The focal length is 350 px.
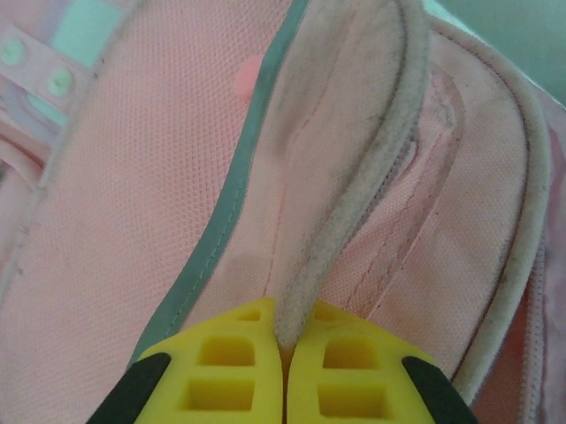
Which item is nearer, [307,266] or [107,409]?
[107,409]

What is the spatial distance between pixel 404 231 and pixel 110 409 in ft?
0.273

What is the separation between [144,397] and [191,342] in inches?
0.64

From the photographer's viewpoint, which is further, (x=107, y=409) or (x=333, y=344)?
(x=333, y=344)

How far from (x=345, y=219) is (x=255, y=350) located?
0.031 m

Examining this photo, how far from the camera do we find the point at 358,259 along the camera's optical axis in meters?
0.103

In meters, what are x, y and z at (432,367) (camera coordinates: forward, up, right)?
(0.061, -0.028, 0.027)

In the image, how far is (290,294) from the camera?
72 millimetres

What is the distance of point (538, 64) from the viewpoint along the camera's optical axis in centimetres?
40.2

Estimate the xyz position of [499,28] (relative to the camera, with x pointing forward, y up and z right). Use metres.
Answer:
(0.403, 0.214, 0.256)

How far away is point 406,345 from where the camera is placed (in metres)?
0.067

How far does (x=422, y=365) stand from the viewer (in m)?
0.061

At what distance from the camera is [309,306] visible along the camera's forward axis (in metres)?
0.071

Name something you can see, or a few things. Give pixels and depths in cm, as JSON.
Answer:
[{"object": "bag", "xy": [354, 203], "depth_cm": 6.9}]

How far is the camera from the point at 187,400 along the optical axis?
0.057 metres

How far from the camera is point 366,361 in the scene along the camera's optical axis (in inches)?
2.66

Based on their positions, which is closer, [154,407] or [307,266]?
[154,407]

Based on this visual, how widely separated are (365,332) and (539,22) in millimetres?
475
